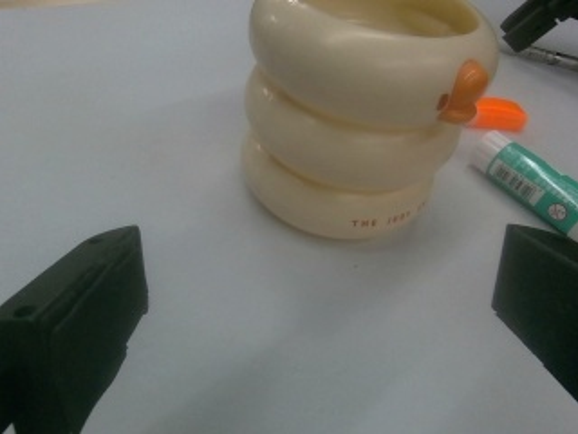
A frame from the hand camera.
Prompt: Which one is more distant from the lens: the spot at (335, 283) or the spot at (118, 281)? Tell me briefly.
Response: The spot at (335, 283) is further away.

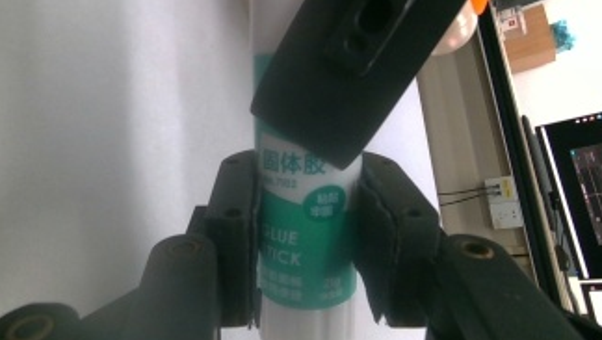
Prompt: Which one is more distant from the lens: the spot at (2, 179) or the spot at (132, 49)? Tell me briefly.
Response: The spot at (132, 49) is further away.

